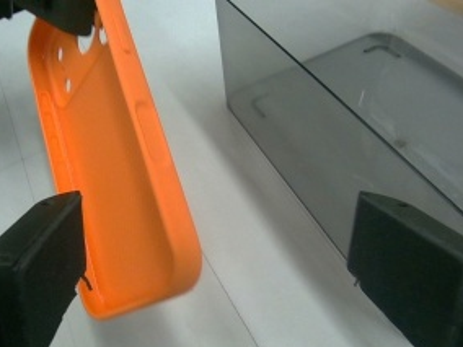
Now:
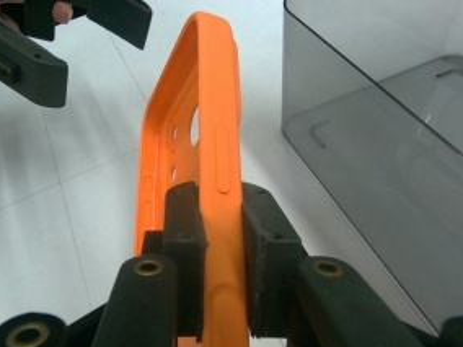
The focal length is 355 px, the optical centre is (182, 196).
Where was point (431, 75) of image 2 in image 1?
[359, 50]
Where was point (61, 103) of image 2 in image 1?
moved
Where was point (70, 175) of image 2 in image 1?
[33, 153]
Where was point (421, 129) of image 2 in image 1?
[315, 84]
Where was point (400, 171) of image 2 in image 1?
[309, 125]
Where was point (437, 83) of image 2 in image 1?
[365, 57]
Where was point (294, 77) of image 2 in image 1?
[228, 51]
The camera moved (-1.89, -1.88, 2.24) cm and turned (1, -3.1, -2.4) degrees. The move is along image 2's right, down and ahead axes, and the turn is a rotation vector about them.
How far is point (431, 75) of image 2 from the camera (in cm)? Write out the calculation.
Match in image 1: (359, 50)
Lens distortion: small
With the camera's turn undone = (359, 50) rotated by (-1, 3.1, 2.4) degrees = (388, 61)
Parallax in x = 388 − 431 = -43 px
Pixels from centre = 388 − 182 = 206 px
Depth = (focal length × move right − pixels from centre × move ahead) / parallax = (355 × (-1.89) − 206 × 2.24) / (-43) = (-670.95 − 461.44) / (-43) = -1132.39 / (-43) = 26.3 cm
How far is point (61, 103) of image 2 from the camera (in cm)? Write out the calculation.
Match in image 1: it moved, so can't triangulate
Depth ≈ 15.6 cm
